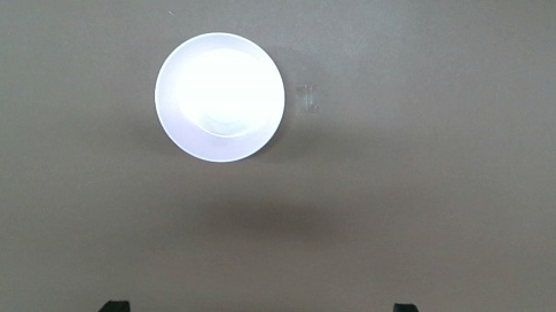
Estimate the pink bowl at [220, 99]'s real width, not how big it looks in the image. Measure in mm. 127 millimeters
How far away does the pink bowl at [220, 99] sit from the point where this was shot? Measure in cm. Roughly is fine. 45 centimeters
